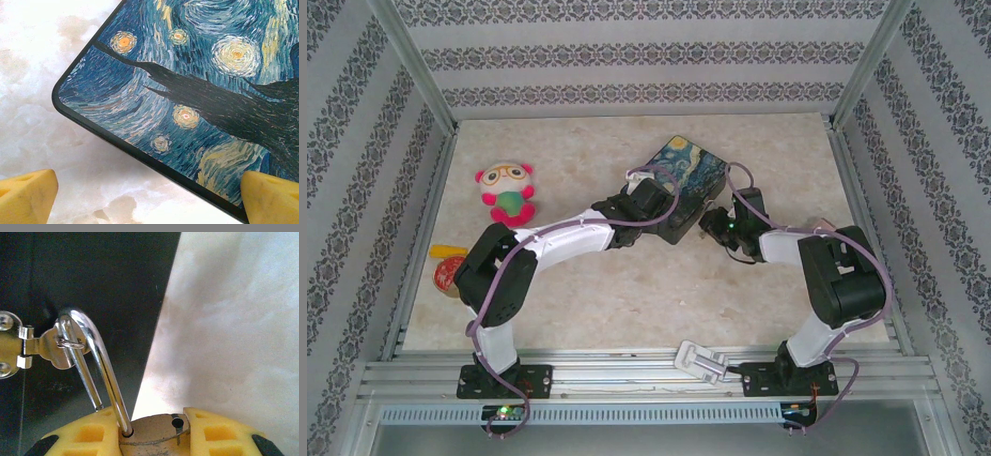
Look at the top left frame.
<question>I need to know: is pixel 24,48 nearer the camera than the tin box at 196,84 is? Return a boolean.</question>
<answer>False</answer>
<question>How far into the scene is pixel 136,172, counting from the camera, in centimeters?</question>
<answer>Approximately 17.8 centimeters.</answer>
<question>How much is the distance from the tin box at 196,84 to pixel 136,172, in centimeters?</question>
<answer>Best guess: 11.2 centimeters.</answer>
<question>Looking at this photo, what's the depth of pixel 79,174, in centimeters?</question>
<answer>Depth: 17.8 centimeters.</answer>
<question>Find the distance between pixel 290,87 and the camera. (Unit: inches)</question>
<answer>I'd estimate 4.0 inches.</answer>
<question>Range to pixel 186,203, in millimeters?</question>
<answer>Estimated at 170 millimeters.</answer>
